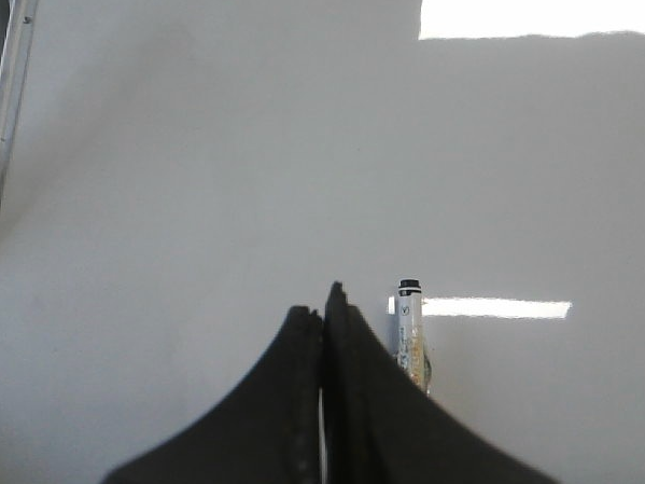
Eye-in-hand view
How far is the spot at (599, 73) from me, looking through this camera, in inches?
16.0 inches.
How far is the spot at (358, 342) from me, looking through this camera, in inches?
4.0 inches.
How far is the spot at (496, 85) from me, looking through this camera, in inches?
16.1 inches.
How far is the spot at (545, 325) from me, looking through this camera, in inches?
14.5 inches.
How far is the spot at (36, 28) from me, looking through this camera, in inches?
17.9 inches.
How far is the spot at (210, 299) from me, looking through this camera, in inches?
15.3 inches.
